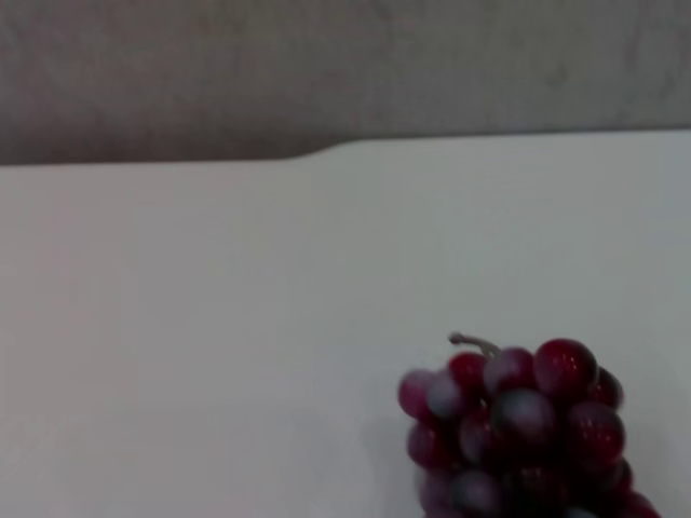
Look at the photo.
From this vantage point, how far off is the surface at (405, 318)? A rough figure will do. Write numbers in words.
Thirty-five centimetres.
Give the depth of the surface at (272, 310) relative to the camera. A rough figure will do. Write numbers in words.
Thirty-six centimetres.
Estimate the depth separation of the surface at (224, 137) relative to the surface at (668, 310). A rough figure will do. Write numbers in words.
Fourteen centimetres.
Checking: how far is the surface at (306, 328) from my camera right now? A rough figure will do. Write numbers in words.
Thirty-five centimetres.
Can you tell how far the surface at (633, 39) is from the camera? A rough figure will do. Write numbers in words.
Forty-two centimetres.
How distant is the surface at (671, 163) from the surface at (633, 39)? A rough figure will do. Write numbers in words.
Nine centimetres.
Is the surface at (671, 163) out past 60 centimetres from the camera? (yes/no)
No.
